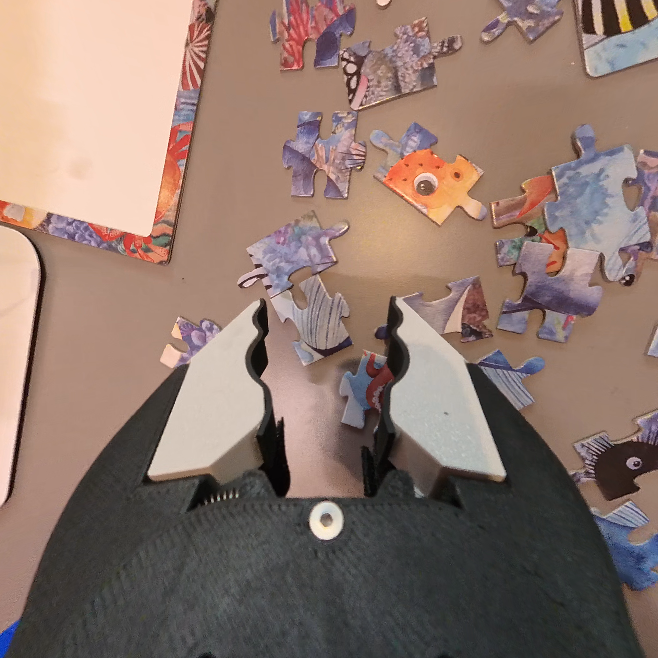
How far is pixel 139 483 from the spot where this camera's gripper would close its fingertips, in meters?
0.112

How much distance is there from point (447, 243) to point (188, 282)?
0.526 feet

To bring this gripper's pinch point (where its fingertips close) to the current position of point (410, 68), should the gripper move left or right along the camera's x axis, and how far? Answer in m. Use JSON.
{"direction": "right", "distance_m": 0.043}

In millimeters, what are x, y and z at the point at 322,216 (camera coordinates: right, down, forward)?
(-4, -66, 163)

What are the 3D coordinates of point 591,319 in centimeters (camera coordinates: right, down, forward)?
(13.4, -0.5, 14.2)

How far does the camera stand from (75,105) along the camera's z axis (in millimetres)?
183

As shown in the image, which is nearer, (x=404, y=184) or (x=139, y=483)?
(x=139, y=483)

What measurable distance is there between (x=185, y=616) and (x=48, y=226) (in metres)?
0.260

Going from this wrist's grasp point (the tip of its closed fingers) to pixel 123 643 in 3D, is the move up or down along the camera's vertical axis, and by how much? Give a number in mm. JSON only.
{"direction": "down", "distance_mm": 58}

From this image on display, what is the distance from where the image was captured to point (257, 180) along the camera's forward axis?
167mm

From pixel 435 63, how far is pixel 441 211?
7.7 cm

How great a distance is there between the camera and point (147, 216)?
0.180 m

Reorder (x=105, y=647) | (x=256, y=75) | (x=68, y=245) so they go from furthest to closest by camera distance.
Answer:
(x=68, y=245), (x=256, y=75), (x=105, y=647)

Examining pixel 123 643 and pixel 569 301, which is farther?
pixel 569 301

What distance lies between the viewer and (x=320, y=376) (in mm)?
169

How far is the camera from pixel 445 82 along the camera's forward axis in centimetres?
14.6

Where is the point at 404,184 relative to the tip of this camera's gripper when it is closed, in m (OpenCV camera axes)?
(0.042, -0.064, 0.000)

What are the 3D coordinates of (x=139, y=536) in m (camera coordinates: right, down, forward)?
(-0.035, 0.038, 0.051)

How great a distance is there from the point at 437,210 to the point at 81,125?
23.6cm

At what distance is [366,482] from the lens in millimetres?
168

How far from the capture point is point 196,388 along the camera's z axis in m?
0.081

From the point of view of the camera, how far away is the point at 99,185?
0.606 feet

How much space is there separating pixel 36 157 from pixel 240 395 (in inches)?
9.89

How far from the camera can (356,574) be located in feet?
0.141

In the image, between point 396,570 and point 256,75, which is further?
point 256,75

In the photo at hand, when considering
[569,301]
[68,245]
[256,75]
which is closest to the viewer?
[569,301]

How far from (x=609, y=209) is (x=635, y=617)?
21.6 cm
